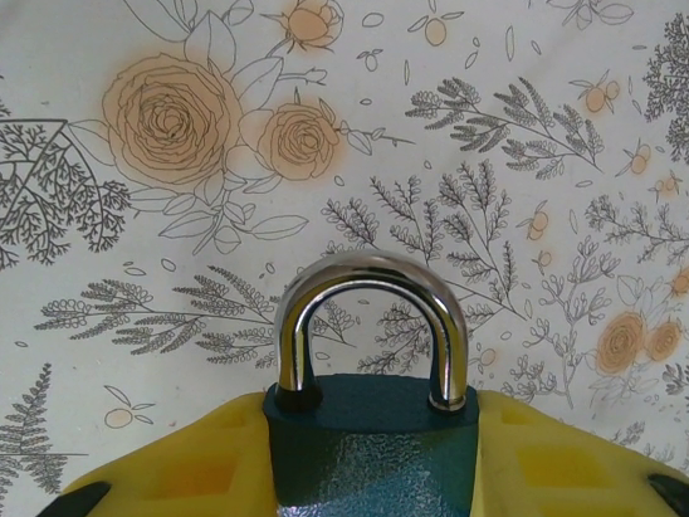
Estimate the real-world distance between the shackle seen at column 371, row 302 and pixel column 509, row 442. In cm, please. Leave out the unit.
13.0
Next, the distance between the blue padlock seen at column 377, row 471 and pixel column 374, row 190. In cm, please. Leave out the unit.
12.3
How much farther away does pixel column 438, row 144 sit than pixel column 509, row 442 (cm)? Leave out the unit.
11.9
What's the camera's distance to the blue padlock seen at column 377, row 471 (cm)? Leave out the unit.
7.9
